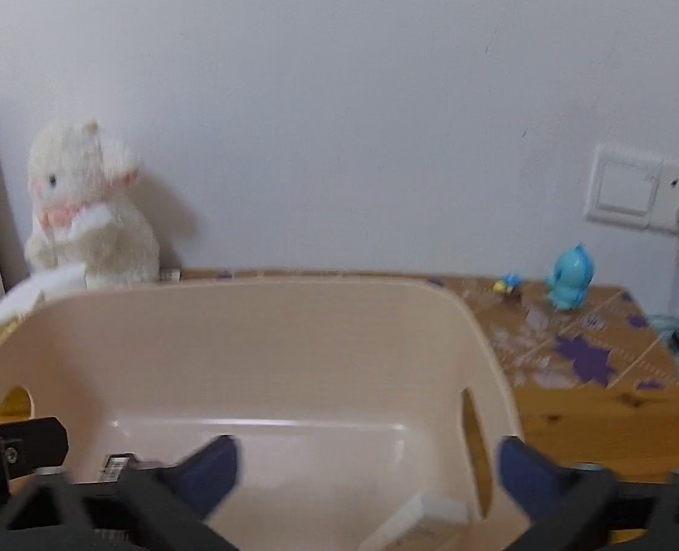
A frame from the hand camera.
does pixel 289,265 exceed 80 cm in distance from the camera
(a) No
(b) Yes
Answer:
(a)
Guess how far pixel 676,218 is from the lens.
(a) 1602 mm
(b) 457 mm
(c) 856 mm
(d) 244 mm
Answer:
(b)
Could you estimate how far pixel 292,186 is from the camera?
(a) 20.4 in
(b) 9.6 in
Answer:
(a)
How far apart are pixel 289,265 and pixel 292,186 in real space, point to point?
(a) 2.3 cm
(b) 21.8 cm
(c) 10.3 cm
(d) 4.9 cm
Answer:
(c)
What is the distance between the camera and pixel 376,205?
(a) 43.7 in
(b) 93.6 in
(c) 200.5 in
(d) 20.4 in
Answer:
(d)
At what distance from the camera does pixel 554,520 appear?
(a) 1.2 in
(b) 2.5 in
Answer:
(b)
